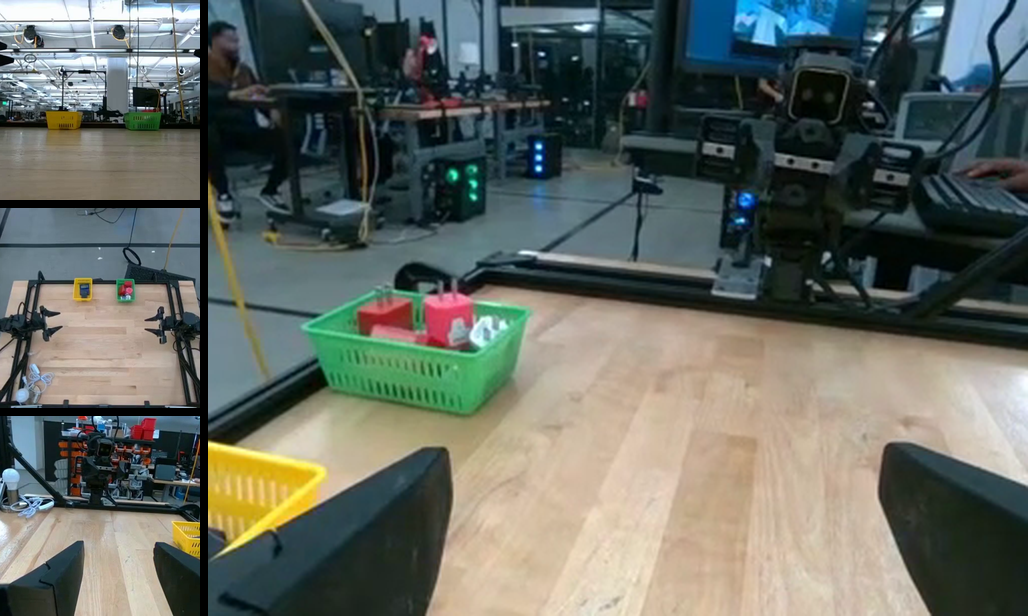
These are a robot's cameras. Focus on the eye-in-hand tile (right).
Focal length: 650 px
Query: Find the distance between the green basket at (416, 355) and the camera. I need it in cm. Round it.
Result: 48
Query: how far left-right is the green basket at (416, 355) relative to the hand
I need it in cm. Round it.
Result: 15 to the left
